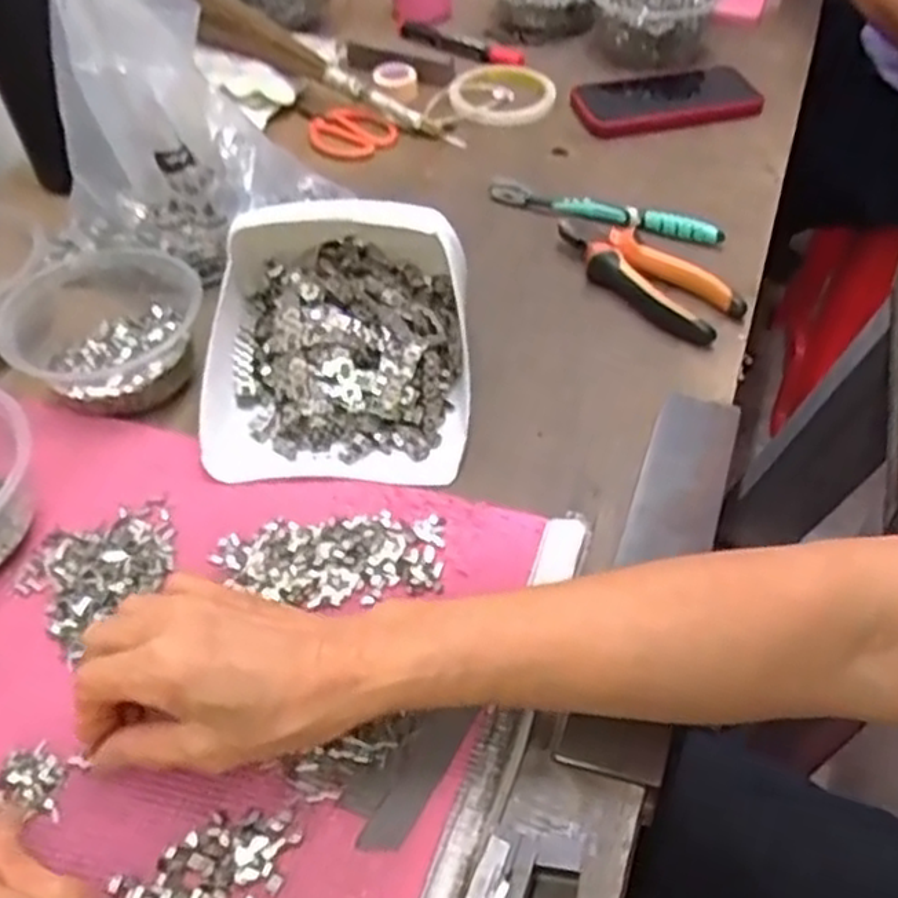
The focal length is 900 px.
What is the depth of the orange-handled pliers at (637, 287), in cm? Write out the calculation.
Opposite edges: (559, 220), (738, 319)
Actual size parallel to the image plane ≈ 14.7 cm
Size in the image = √((738 - 559)² + (319 - 220)²) = 205 px
Depth = focal length × actual size / size in the image = 900 × 14.7 / 205 = 64.5 cm
